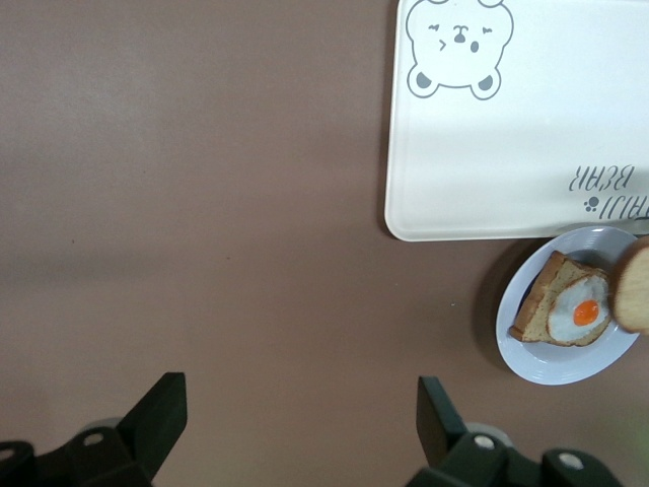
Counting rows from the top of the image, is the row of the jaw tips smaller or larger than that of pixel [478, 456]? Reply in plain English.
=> The row number is smaller for the jaw tips.
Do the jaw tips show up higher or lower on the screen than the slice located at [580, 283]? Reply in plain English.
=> The jaw tips are lower in the picture.
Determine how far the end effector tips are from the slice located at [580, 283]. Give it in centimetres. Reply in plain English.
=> The distance from the fingertips to the slice located at [580, 283] is 43.3 cm.
